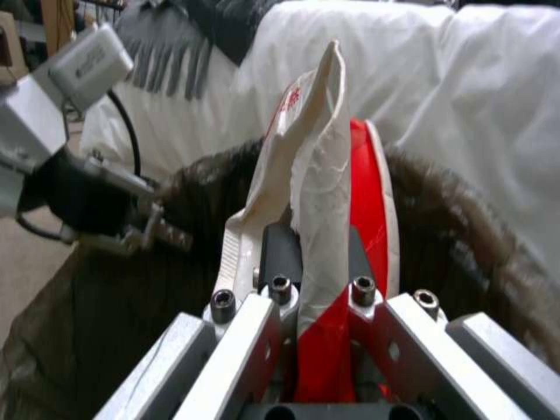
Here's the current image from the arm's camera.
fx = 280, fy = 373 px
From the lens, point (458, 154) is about 31cm away.
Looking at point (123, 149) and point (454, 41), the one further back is point (123, 149).
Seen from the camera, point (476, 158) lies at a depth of 30cm.
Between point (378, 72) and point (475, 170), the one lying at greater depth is point (378, 72).
